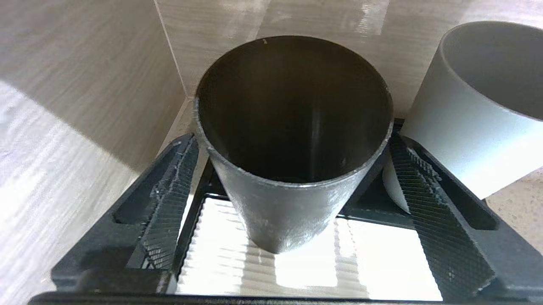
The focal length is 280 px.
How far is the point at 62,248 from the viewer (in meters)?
0.161

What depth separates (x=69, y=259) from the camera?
0.170 ft

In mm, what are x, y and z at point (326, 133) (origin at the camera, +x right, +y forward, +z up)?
(25, 121, 10)

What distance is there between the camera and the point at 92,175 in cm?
17.7

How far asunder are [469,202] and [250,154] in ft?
0.298

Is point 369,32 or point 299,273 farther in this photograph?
point 369,32

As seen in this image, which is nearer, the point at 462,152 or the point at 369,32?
the point at 462,152

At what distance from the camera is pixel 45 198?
0.475 feet

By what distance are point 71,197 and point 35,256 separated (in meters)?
0.034

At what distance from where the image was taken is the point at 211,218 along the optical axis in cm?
19.5

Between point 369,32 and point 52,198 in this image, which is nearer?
point 52,198

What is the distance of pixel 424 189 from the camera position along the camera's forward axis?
7.4 centimetres

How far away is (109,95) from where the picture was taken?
0.597ft

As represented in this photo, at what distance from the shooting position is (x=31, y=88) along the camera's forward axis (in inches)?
5.08

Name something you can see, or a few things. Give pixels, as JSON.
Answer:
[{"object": "tall dark cup", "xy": [288, 207]}]

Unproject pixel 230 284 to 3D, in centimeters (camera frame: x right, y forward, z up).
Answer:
(-2.5, 17.0, -8.0)

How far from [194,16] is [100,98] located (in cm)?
10.4

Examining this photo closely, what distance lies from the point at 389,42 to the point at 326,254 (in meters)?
0.168
